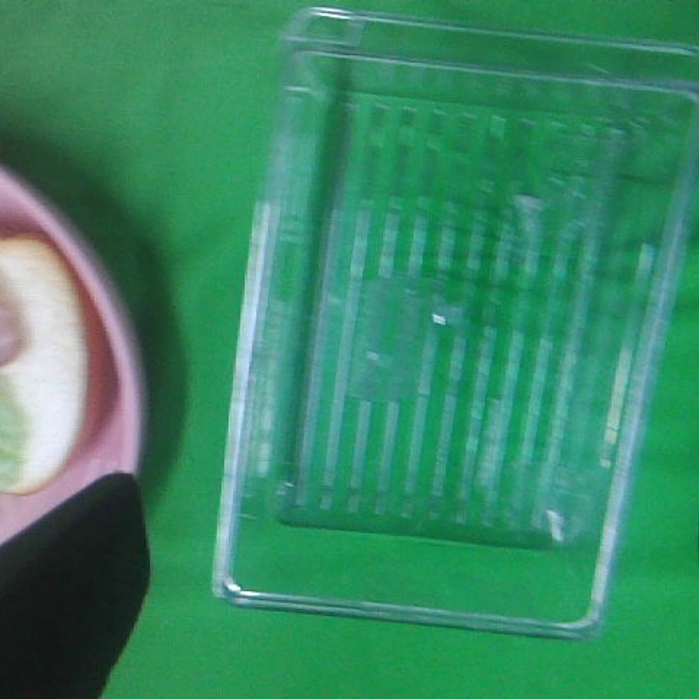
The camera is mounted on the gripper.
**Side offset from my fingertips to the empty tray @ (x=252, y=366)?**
Left by 5.9 cm.

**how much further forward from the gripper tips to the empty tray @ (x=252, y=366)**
16.2 cm.

